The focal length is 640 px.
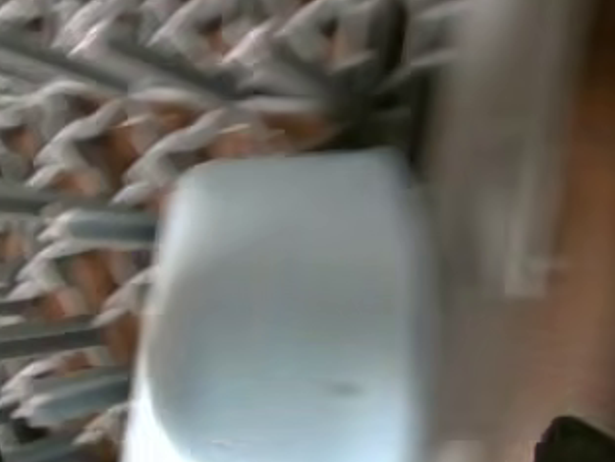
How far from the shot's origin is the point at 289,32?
0.225m

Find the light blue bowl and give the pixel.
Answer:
(283, 364)

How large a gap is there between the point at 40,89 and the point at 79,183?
1.97 inches

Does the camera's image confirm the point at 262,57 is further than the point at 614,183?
Yes

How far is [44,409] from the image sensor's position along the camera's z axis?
0.585 ft

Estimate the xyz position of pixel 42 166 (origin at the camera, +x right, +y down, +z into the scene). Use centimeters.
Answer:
(-12.2, -3.0, 28.3)

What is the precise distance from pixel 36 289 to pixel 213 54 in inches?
5.30

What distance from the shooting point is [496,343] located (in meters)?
0.185

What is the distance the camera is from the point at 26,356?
0.235m

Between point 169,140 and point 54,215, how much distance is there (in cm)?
7.5

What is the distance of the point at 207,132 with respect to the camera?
244mm

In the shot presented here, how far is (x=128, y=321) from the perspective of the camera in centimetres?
26.4

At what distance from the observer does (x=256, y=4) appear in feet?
0.760

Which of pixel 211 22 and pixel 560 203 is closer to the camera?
pixel 560 203

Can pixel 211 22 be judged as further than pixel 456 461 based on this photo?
Yes

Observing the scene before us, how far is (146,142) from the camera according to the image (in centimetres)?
25.3

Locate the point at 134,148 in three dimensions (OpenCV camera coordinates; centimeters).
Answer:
(-7.1, -3.4, 25.7)
